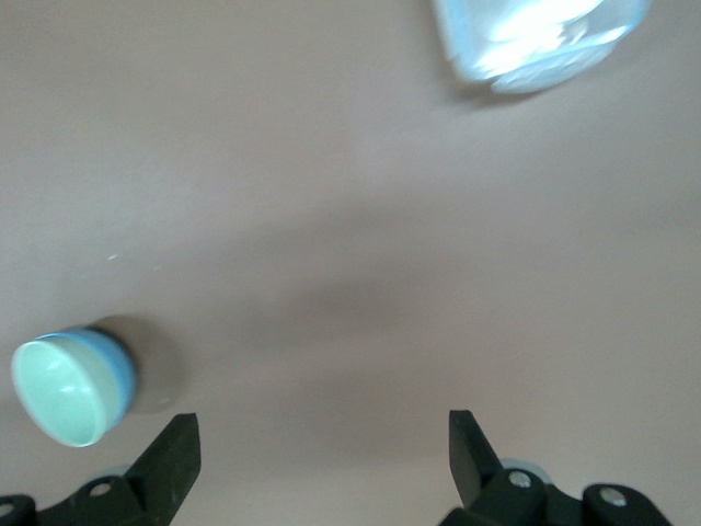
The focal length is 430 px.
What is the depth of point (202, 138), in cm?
45.4
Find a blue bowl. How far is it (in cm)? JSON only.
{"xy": [113, 367], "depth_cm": 48.5}
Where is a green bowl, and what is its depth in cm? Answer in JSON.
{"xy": [56, 391], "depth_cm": 50.7}
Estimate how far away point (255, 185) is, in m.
0.46
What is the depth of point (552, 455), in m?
0.48
